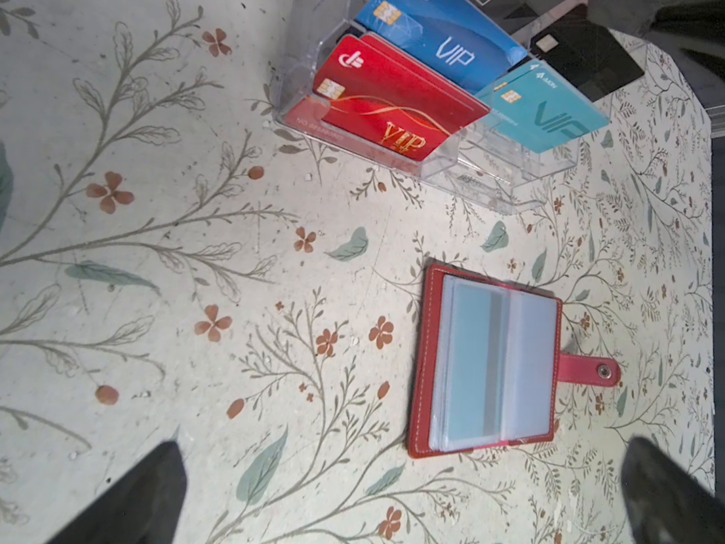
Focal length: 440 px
Prompt: Picture-wise, is the red card near (398, 106) up or down from the blue card near (415, 13)?
Response: down

Prompt: Is the red card near (398, 106) more than 0.1 m wide from edge to edge? Return a boolean.
Response: false

